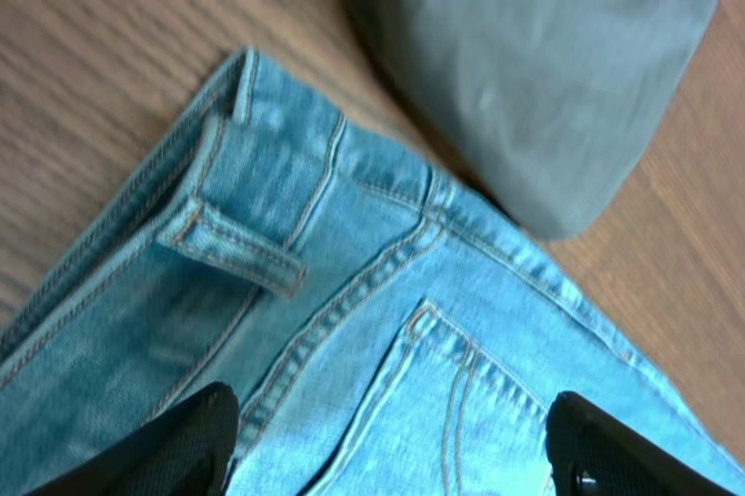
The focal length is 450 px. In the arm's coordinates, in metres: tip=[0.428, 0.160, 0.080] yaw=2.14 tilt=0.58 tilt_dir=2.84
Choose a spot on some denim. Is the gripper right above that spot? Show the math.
Denim: pixel (291, 267)
Going straight down, the gripper lands at: (303, 326)
Error right in the image ≈ -0.005 m
Error up in the image ≈ 0.021 m
Image right, in the arm's axes = (cos(yaw), sin(yaw)) = (cos(2.14), sin(2.14)) = (-0.539, 0.842)
Image up, in the arm's axes = (-sin(yaw), cos(yaw)) = (-0.842, -0.539)
Move = error right × image right + error up × image up = -0.005 × (-0.539, 0.842) + 0.021 × (-0.842, -0.539) = (-0.015, -0.016) m
New position = tip + move = (0.428, 0.160) + (-0.015, -0.016) = (0.413, 0.144) m
Length of the move = √((-0.015)² + (-0.016)²) = 0.022 m
Lined up (within 0.02 m)? 0.022 ≥ 0.02, so no
